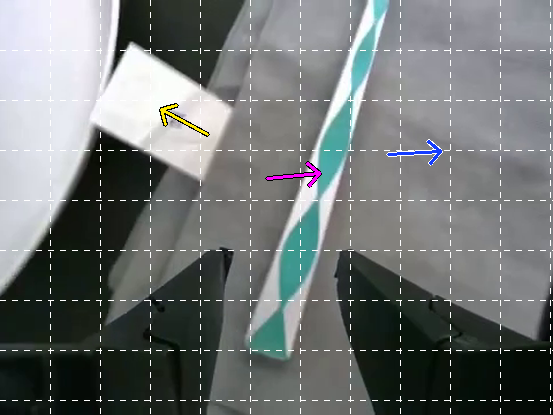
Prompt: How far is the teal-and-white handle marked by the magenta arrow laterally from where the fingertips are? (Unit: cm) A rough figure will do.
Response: 1 right

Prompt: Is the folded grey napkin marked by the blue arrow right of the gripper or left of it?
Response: right

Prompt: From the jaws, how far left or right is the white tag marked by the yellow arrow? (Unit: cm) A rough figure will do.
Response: 4 left

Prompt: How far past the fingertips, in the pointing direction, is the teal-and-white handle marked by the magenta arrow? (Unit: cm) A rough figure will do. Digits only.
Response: 2

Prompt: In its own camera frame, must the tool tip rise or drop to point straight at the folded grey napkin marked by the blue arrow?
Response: up

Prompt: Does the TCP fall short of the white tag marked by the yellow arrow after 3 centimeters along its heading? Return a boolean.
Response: false

